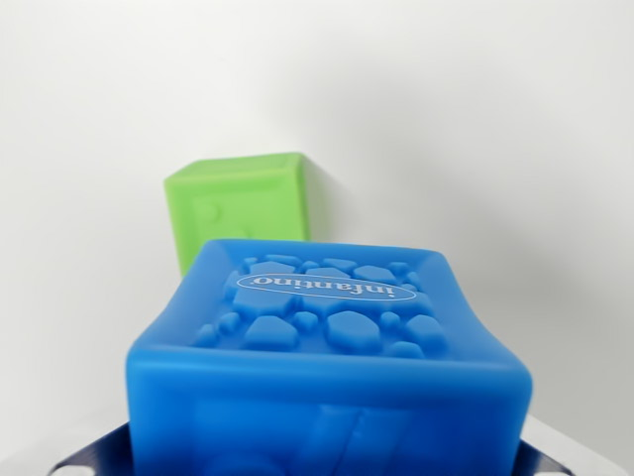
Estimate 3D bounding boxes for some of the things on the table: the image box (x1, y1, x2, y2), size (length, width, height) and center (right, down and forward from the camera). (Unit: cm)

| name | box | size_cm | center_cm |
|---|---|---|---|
| green rubber block | [164, 153, 309, 275] | [5.5, 4.0, 5.3] | [-3.2, -1.6, 23.2] |

